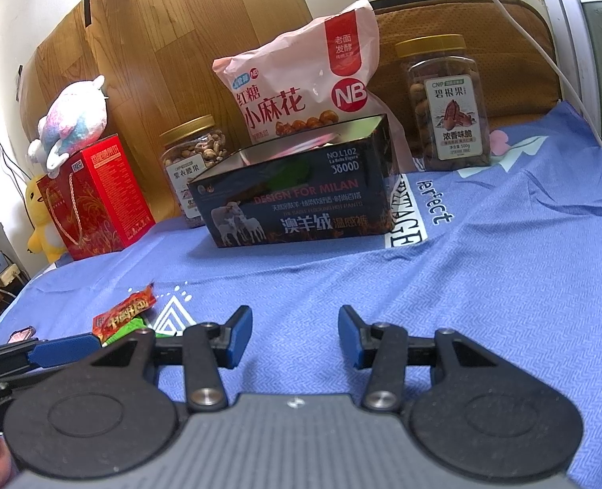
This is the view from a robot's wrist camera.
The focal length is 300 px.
distance camera the open tin box @ (301, 201)
Use cm. Tell me briefly.
=> That's 25.7 centimetres.
how far is the open tin box @ (301, 201) from the nut jar @ (194, 162) in real life
Use cm. Tell me briefly.
=> About 21.0 centimetres, straight-line.
I need the actual distance from the cloth @ (500, 265) to pixel (342, 390), not the on-screen one. Use cm. Tell me briefly.
=> Just about 12.2 centimetres.
Depth difference? the nut jar @ (194, 162) vs. the cloth @ (500, 265). Use cm. Tell me briefly.
=> By about 22.8 centimetres.
Which is further into the scene, pixel (242, 410) or pixel (303, 10)? Tell me briefly.
=> I think pixel (303, 10).
How far off is pixel (107, 175) from whoever took this picture in cm? Tell me briefly.
=> Pixel (107, 175) sits about 41.6 centimetres away.
